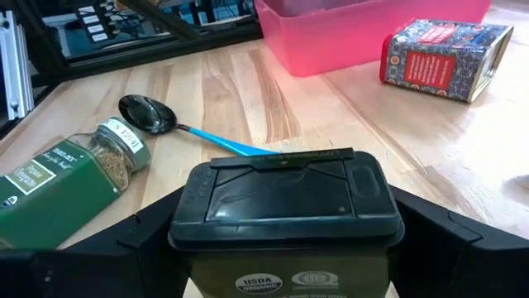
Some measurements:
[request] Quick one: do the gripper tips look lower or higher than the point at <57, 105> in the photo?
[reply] lower
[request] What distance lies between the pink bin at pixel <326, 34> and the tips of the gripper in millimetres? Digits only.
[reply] 223
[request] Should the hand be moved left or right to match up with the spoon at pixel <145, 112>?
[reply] left
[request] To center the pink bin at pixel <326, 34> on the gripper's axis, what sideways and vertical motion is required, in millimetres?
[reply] right 54; up 67
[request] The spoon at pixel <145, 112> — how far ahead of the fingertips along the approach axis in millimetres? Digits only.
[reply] 151
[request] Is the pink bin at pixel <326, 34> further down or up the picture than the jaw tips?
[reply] up
